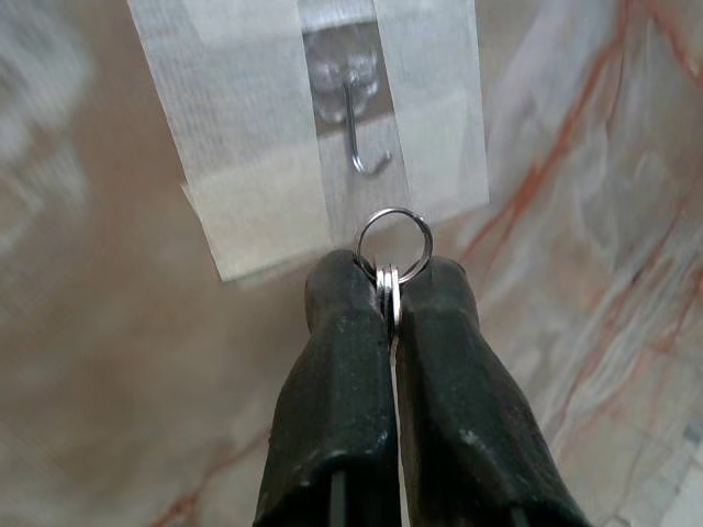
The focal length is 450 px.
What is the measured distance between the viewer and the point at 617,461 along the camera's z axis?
48.9cm

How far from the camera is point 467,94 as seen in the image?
143 mm

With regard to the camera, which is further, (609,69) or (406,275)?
(609,69)

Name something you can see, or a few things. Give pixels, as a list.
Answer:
- silver key ring (394,242)

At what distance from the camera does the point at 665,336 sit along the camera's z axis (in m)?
0.385

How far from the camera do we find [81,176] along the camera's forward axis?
9.4 centimetres

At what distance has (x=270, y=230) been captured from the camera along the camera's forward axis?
12.4 centimetres

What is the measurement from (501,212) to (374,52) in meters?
0.089

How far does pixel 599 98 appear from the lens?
0.185 metres

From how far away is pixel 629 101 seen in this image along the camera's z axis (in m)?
0.198

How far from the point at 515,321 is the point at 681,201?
15.1cm

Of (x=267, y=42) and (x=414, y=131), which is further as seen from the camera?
(x=414, y=131)

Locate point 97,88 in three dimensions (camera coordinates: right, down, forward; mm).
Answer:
(-54, -35, 89)

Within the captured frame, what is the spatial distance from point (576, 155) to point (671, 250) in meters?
0.171

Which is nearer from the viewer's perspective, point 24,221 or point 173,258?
point 24,221

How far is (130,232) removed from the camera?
10.4 centimetres

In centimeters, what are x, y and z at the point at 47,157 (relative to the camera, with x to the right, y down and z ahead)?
(-6.5, -2.1, 9.0)

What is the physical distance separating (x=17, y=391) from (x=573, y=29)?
0.204m
